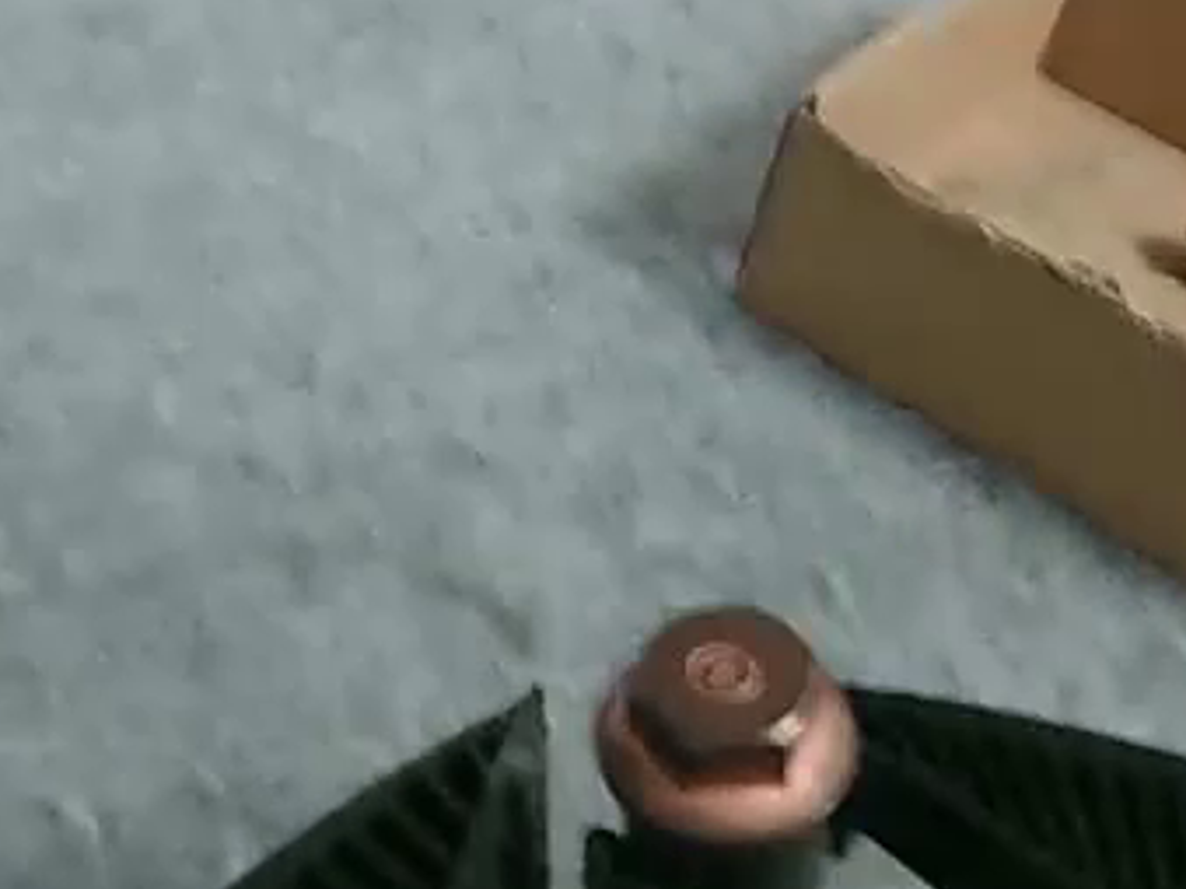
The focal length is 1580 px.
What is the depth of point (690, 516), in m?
0.293
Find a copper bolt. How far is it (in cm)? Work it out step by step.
Position in the image: (725, 729)
Edge pixels: (599, 724), (855, 724)
Size in pixels = 855 - 599 = 256 px
Real size: about 1.9 cm
Depth = focal length * real size / size in pixels = 1580 * 1.9 / 256 = 11.7 cm
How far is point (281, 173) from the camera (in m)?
0.335
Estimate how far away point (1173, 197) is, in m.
0.405
